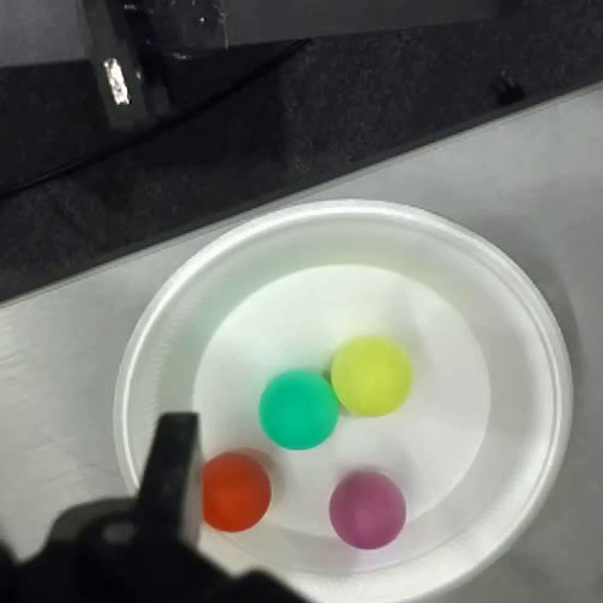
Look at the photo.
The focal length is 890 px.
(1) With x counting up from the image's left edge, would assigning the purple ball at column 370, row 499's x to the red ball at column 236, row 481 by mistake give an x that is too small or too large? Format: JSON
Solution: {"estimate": "too large"}
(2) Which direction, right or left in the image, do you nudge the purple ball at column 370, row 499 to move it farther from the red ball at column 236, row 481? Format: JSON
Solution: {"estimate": "right"}
